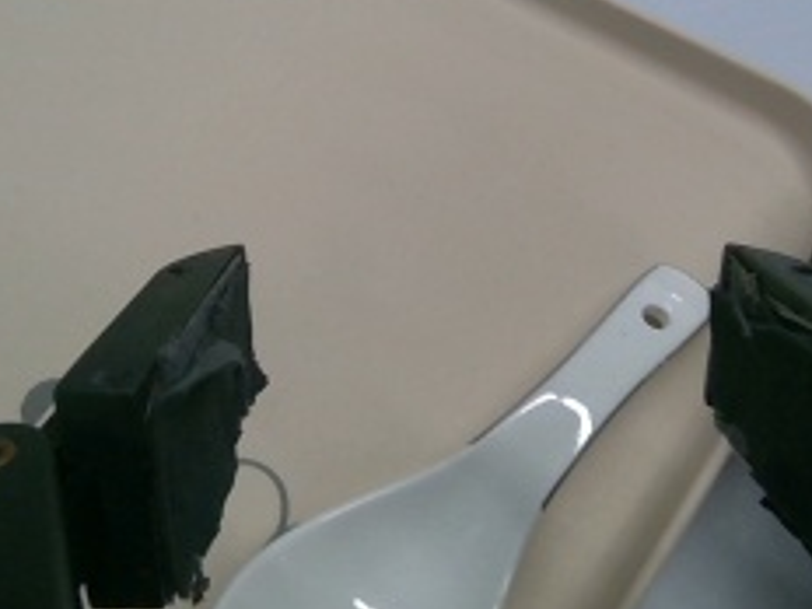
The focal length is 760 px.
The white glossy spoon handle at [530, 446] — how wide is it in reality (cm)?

~1.4 cm.

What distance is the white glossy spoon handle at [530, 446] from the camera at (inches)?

~6.0 in.

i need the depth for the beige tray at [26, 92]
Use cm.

~22.4 cm.

